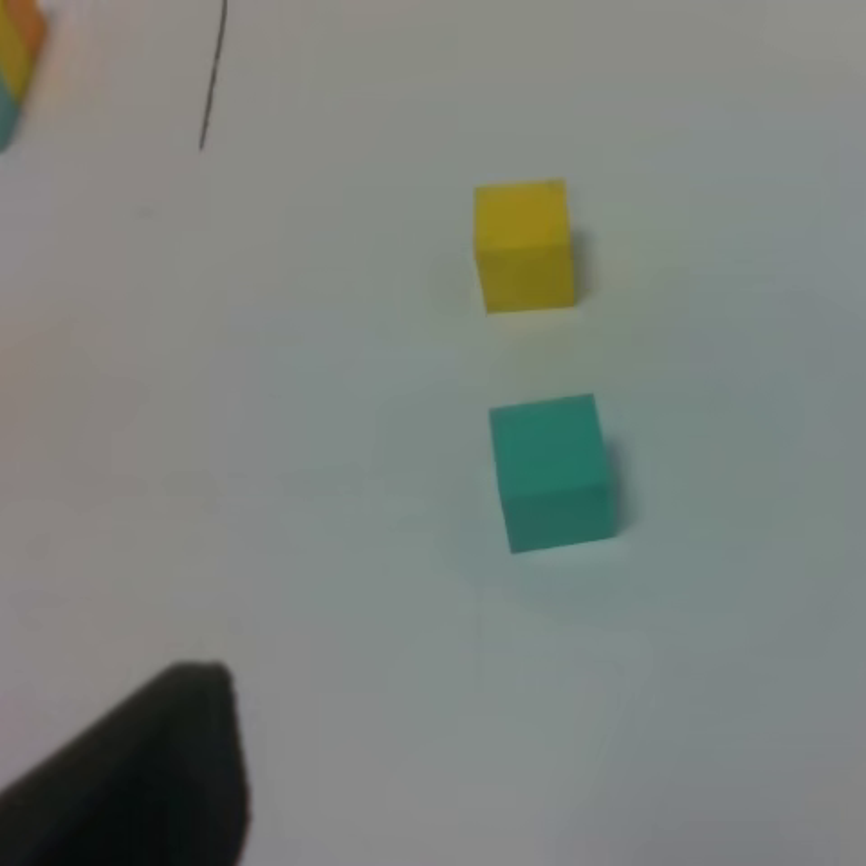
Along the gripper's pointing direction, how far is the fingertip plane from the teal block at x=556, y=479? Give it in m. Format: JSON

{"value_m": 0.248}

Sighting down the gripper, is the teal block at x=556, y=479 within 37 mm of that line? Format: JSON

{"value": false}

